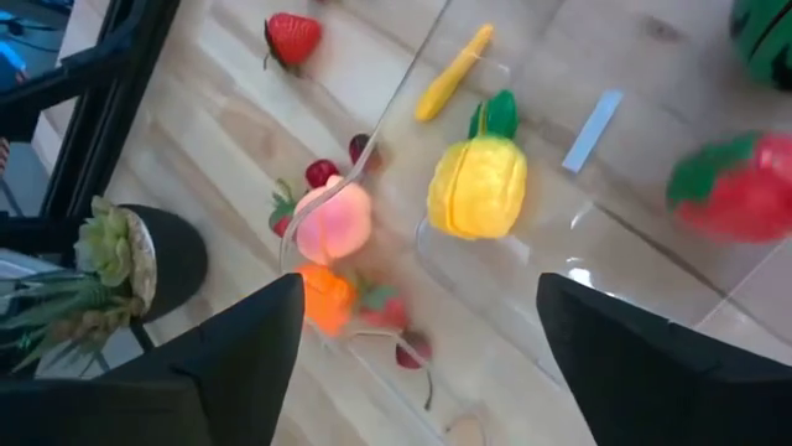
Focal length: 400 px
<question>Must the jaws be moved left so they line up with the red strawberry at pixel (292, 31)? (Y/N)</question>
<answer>Y</answer>
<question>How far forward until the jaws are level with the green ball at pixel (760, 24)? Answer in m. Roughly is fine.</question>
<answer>0.06 m</answer>
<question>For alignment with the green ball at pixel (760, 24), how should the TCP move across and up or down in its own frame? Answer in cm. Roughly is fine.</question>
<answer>12 cm to the right / 7 cm up</answer>
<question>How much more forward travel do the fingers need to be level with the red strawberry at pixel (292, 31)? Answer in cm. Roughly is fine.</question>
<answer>22 cm</answer>
